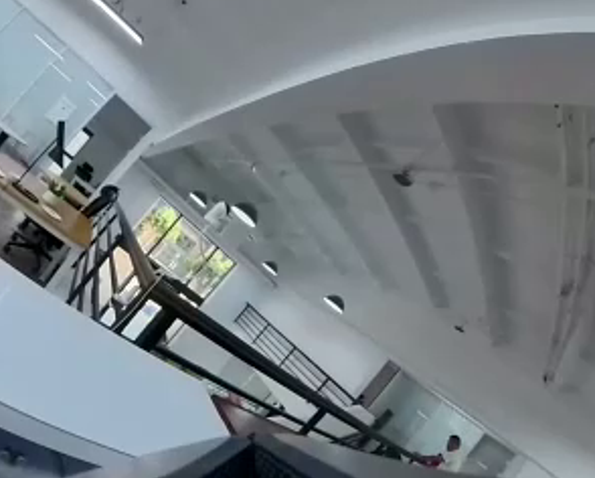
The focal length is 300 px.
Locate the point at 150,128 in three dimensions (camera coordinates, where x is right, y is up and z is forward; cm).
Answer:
(-235.0, 189.0, 459.7)

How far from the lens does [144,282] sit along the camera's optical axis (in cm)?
111.9

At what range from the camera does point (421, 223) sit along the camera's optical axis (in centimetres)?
394.1

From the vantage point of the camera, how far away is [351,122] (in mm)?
3447

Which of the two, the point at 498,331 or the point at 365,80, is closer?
the point at 365,80

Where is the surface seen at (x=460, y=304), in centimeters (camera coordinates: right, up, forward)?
(262.9, -98.8, 466.3)

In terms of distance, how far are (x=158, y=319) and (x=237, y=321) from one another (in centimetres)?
498.8

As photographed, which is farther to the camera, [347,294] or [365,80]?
[347,294]

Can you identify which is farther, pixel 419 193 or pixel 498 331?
pixel 498 331

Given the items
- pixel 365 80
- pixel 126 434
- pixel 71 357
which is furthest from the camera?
pixel 365 80

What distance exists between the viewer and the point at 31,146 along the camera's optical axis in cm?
338.7

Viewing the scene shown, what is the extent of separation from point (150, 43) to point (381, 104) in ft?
13.932

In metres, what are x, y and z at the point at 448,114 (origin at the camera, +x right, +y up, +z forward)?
(1.332, 1.099, 2.577)

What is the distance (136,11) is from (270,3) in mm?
2269

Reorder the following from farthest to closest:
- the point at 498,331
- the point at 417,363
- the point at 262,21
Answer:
the point at 417,363 → the point at 498,331 → the point at 262,21

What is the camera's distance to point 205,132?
9.494ft

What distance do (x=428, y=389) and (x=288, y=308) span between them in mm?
3461

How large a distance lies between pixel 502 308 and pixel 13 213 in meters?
6.551

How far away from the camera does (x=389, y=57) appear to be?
3.370ft

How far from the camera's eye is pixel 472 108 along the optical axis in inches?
93.04

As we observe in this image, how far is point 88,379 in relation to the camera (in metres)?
0.271

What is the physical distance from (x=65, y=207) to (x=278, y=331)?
4860 millimetres

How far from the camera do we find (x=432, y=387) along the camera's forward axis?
19.231ft
